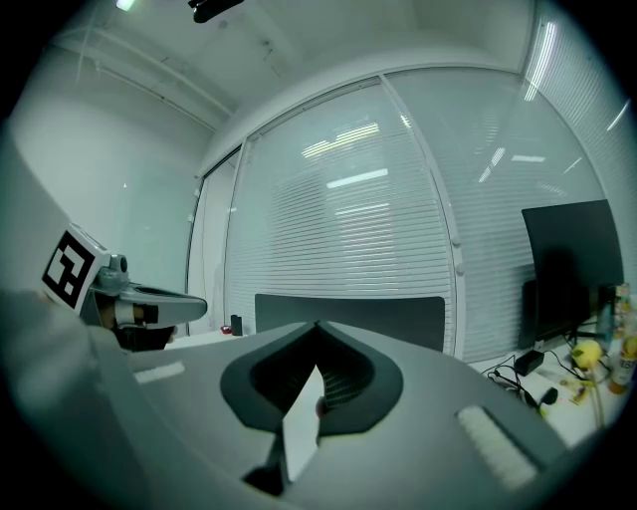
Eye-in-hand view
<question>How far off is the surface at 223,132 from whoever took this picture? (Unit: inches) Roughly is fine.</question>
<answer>About 58 inches.</answer>
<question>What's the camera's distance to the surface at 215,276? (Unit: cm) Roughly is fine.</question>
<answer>Close to 128 centimeters.</answer>
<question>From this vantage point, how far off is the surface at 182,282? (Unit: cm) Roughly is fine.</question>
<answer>128 centimeters.</answer>
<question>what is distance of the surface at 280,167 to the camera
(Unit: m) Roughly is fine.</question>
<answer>Looks like 0.82 meters.</answer>
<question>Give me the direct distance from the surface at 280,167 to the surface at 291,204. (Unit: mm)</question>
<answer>Roughly 299 millimeters in a straight line.</answer>
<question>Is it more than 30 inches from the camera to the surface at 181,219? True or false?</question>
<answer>true</answer>
